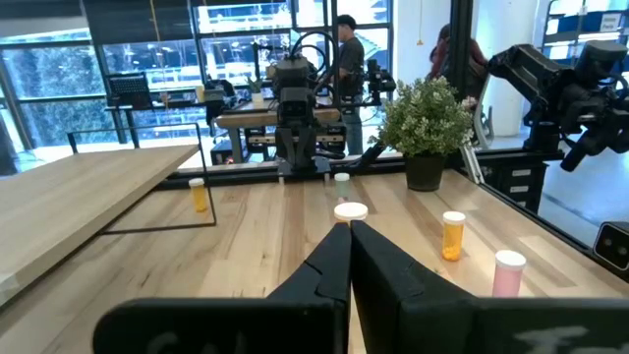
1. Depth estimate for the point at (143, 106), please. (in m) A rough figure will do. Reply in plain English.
Depth: 3.74 m.
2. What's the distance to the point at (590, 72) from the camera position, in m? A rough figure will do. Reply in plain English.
The point at (590, 72) sits about 0.65 m away.
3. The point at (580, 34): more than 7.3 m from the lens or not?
no
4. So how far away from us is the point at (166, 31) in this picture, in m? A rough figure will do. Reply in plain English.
I'd estimate 3.61 m.
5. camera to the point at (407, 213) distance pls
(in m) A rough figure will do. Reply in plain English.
0.56 m from the camera.
